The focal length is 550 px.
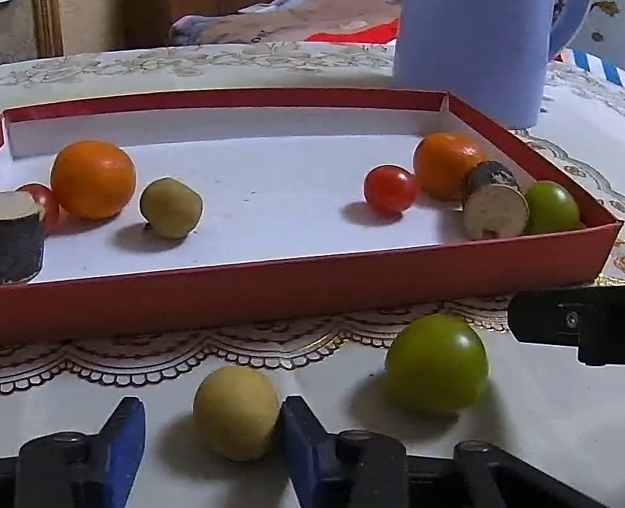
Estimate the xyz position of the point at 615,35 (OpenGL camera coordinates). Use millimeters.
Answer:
(2014, 1393, -2951)

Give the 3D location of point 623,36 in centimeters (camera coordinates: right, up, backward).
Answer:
(206.8, 138.1, -292.3)

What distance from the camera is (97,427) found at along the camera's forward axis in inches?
6.28

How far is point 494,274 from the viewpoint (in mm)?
231

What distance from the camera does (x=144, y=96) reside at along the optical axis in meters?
0.331

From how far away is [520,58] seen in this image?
44.2 centimetres

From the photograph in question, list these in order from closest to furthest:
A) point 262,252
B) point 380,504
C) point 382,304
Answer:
point 380,504 < point 382,304 < point 262,252

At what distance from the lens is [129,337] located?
19.6 cm

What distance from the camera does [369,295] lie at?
21.6cm

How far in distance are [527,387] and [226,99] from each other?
256 millimetres

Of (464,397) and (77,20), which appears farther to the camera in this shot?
(77,20)

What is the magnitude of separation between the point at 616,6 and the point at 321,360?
369.4 cm

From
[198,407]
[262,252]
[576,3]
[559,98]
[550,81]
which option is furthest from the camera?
[550,81]

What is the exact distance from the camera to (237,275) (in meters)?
0.187

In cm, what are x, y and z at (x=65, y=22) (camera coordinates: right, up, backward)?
(-50.7, 50.8, -101.4)

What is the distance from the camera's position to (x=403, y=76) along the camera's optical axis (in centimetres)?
49.3

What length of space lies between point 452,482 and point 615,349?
80mm

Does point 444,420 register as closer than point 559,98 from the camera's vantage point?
Yes

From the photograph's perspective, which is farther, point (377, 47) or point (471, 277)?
point (377, 47)

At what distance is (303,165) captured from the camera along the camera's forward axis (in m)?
0.333

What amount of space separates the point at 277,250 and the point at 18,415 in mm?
138

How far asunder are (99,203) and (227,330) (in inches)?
3.92

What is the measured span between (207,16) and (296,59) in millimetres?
765
